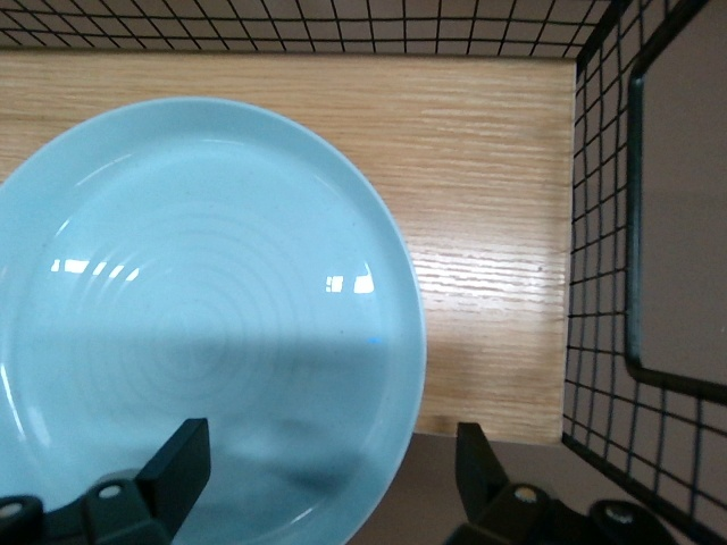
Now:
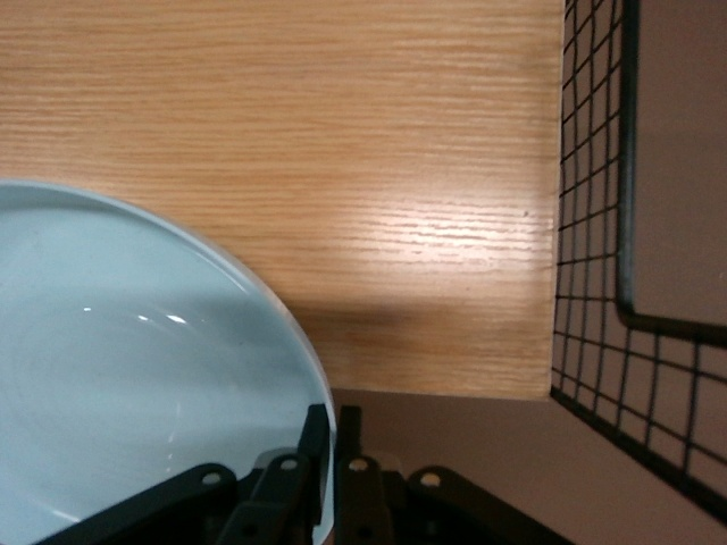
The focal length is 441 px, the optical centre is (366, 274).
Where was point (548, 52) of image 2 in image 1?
[560, 125]
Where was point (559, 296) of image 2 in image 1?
[570, 347]
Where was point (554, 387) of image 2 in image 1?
[566, 433]
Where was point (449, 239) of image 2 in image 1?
[468, 289]
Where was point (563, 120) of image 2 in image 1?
[574, 186]
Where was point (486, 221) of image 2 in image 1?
[503, 275]
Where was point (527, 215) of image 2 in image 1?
[541, 270]
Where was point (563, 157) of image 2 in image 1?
[574, 218]
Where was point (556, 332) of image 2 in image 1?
[567, 380]
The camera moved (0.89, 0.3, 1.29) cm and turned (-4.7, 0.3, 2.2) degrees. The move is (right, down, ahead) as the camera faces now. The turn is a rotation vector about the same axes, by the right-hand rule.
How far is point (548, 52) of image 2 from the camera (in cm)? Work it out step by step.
Match in image 1: (560, 125)
Lens distortion: small
Without the rotation = (560, 125) rotated by (4.7, -0.3, -2.2) degrees = (557, 76)
Shift in y = 76 - 52 = 24 px
Pixels from centre = 76 - 274 = -198 px
Depth = (focal length * move down - pixels from centre * move ahead) / shift = (441 * 0.3 - (-198) * 1.29) / 24 = (132.3 - (-255.42)) / 24 = 387.72 / 24 = 16.2 cm
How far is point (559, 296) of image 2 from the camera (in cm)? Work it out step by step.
Match in image 1: (570, 347)
Lens distortion: small
Without the rotation = (570, 347) rotated by (4.7, -0.3, -2.2) degrees = (567, 302)
Shift in x = 567 - 559 = 8 px, too small to triangulate
Estimated depth ≈ 15.5 cm
